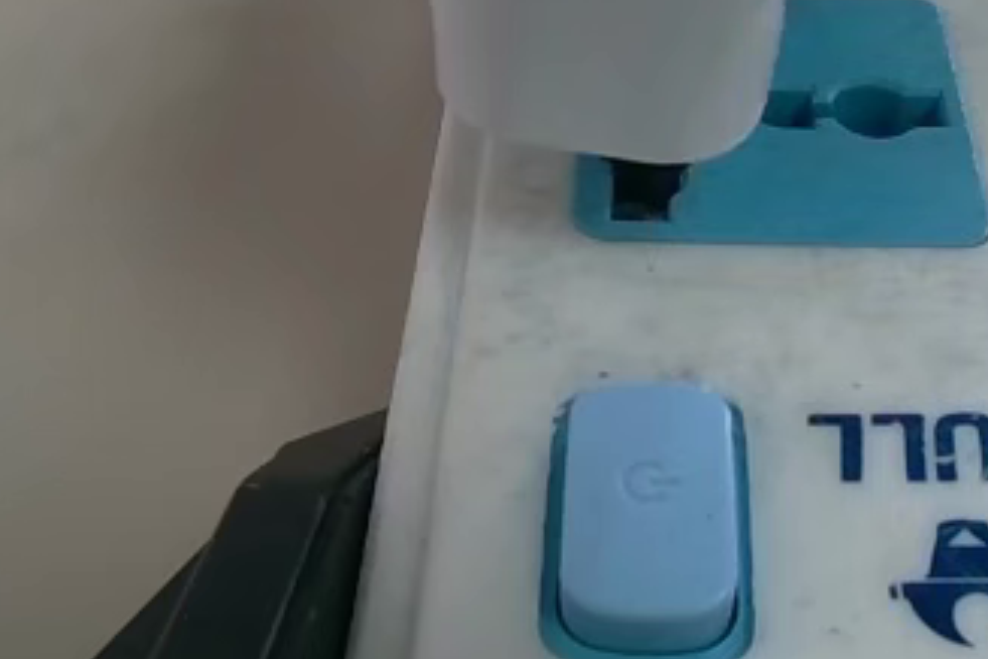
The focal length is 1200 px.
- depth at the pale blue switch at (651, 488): 3.0 in
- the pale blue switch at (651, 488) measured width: 0.5 in
